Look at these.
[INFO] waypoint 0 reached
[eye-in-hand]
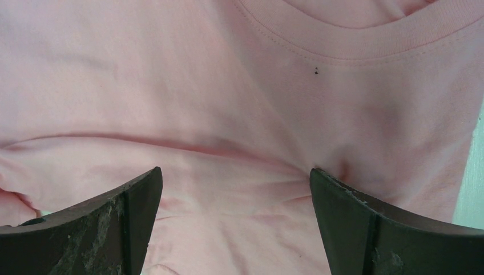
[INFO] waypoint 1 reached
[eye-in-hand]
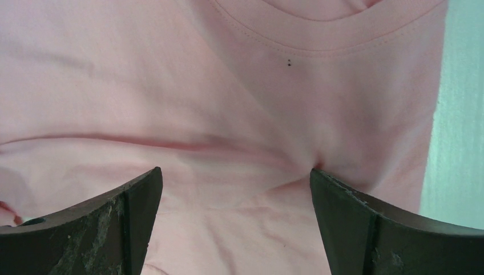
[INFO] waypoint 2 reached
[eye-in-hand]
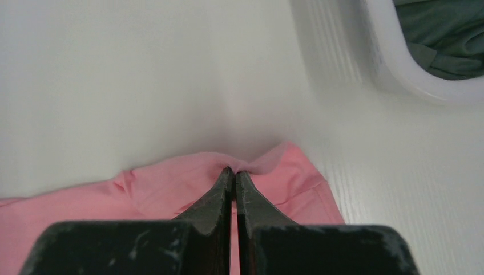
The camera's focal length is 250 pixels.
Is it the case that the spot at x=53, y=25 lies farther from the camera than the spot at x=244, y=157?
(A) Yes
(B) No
A

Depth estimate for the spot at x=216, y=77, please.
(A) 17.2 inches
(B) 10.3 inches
B

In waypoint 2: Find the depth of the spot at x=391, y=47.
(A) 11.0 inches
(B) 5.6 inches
B

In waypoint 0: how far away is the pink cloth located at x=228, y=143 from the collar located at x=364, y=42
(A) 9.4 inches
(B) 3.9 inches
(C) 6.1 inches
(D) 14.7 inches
B

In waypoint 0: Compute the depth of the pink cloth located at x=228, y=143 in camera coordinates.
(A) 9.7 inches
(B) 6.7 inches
B

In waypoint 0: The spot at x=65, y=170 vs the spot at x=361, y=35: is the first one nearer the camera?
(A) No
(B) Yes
A

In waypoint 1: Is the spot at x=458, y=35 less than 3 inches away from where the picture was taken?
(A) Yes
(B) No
B

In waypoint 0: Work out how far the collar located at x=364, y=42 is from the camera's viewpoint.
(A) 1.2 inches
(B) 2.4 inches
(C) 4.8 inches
C

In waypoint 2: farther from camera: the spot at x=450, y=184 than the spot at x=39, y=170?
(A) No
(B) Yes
A

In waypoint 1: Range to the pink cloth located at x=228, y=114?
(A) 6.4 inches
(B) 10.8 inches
A

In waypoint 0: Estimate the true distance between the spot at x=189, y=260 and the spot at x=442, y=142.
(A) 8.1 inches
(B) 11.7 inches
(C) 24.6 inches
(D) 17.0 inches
A

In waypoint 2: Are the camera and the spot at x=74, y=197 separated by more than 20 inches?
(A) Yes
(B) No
B

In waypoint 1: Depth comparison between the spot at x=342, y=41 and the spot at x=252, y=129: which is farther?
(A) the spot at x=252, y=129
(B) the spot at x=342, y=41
A

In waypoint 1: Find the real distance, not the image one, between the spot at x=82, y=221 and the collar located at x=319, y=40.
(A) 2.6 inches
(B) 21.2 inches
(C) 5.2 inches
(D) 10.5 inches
C

